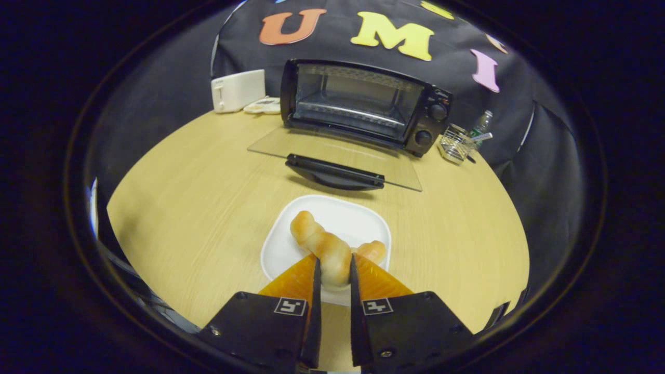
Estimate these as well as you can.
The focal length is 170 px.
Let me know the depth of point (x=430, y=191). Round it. About 11 in.
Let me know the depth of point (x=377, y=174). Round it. About 9 in.
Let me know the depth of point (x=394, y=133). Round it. About 14 in.
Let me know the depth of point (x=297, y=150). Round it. About 12 in.
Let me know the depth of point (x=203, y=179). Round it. About 9 in.
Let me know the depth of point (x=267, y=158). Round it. About 11 in.
